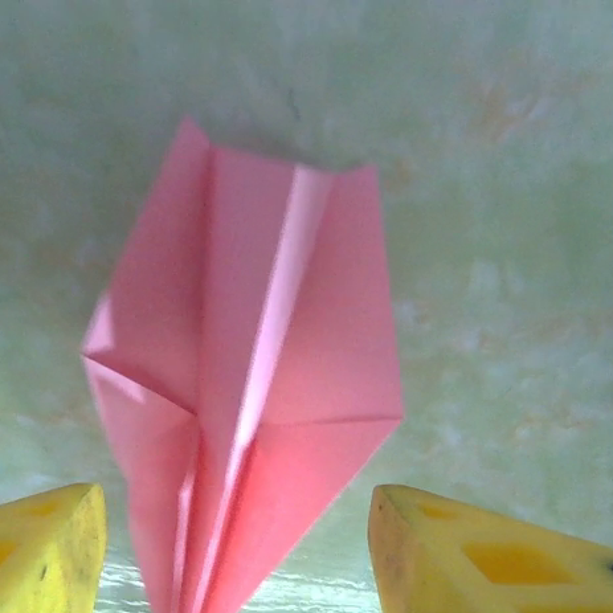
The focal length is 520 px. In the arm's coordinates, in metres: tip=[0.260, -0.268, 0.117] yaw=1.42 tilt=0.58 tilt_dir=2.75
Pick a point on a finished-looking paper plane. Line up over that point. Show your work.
Finished-looking paper plane: at (287, 325)
Spot straight below the gripper: (199, 415)
Offset right in the picture: about 0.035 m
Offset up in the picture: about 0.034 m
Picture right, in the arm's axes = (cos(yaw), sin(yaw)) = (cos(1.42), sin(1.42)) = (0.150, 0.989)
Picture up, in the arm's axes = (-sin(yaw), cos(yaw)) = (-0.989, 0.150)
Move = offset right * picture right + offset up * picture up = 0.035 * (0.150, 0.989) + 0.034 * (-0.989, 0.150) = (-0.028, 0.040) m
Goal = tip + move = (0.260, -0.268) + (-0.028, 0.040) = (0.232, -0.228) m
Distance to move = sqrt((-0.028)^2 + 0.040^2) = 0.049 m
Lined up before moving (within 0.02 m)? 0.049 >= 0.02, so no
